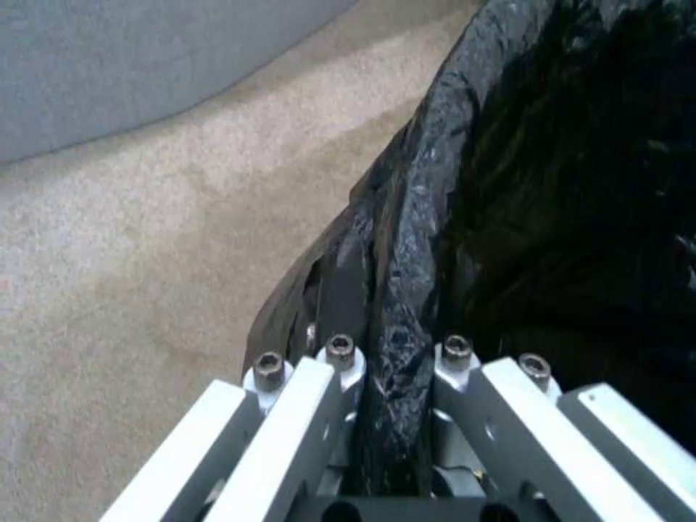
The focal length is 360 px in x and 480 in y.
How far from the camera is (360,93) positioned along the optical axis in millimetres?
640

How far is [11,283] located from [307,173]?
1.180 ft

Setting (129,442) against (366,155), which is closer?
(129,442)

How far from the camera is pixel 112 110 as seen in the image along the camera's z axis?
1.452ft

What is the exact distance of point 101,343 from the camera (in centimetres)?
37.8

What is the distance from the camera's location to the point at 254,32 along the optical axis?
1.681 feet

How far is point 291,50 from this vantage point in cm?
61.8

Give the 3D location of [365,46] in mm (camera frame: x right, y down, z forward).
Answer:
(30, -321, 692)

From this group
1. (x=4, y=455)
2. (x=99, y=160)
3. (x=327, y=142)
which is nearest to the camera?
(x=4, y=455)

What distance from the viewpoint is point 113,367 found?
372 millimetres

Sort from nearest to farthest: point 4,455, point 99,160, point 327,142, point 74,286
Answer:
point 4,455 → point 74,286 → point 99,160 → point 327,142

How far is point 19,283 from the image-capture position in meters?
0.378

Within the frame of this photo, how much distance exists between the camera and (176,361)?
389 mm

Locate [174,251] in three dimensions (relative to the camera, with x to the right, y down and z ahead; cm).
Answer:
(-21.7, -1.2, 43.5)

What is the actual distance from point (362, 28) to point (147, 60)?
425mm

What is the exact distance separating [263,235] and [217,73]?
19.6cm

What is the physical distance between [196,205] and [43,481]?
0.870 ft

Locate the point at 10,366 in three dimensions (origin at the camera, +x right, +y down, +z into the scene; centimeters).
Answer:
(-33.9, 7.7, 35.0)

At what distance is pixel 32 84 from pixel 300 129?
32.3 centimetres

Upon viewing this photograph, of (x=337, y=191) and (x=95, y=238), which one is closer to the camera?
(x=95, y=238)

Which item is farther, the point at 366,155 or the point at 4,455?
the point at 366,155

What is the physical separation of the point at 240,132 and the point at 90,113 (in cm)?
18.3

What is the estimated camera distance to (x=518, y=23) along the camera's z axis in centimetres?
13.0
